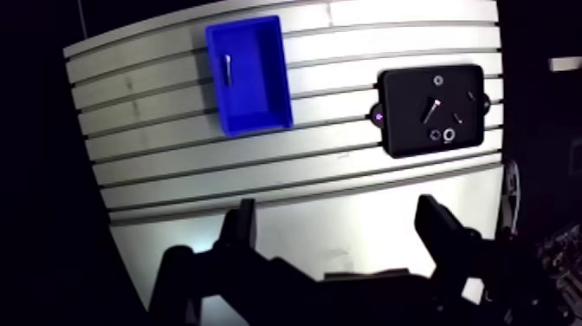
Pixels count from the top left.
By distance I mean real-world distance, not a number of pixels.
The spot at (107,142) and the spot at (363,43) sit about 47.3cm from each other.
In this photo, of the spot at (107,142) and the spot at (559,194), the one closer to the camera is the spot at (107,142).
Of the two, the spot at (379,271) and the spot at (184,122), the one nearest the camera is the spot at (184,122).
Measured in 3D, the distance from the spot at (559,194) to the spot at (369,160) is 207.2cm.
